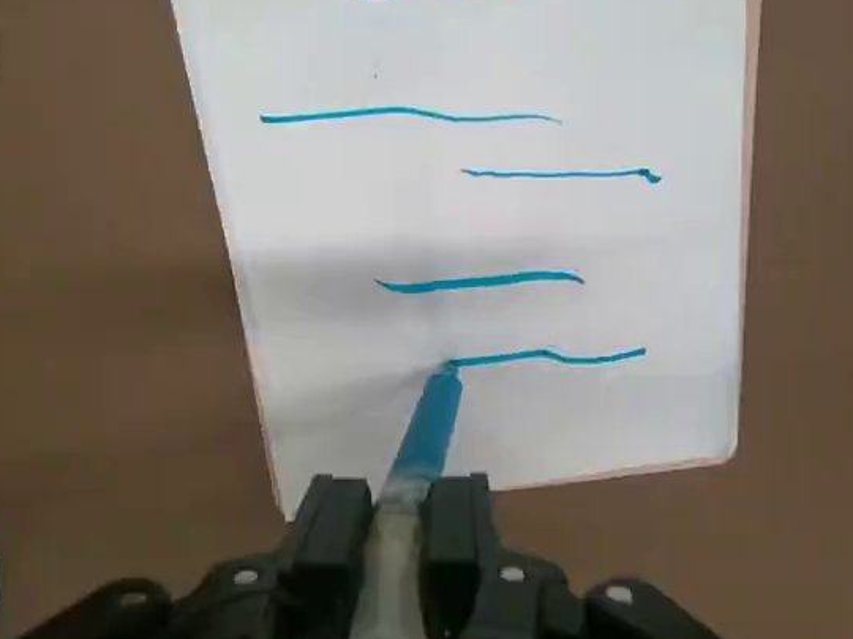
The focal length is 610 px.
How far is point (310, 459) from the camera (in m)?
0.277
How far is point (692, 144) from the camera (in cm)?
25.4
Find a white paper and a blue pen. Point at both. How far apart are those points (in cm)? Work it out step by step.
White paper: at (561, 227), depth ~ 25.8 cm
Blue pen: at (425, 434), depth ~ 19.3 cm
Difference across the image ~ 9.3 cm
Depth difference = 25.8 - 19.3 = 6.5 cm
Distance = sqrt(difference across the image**2 + depth difference**2) = sqrt(9.3**2 + 6.5**2) = 11.3 cm
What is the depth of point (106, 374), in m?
0.258
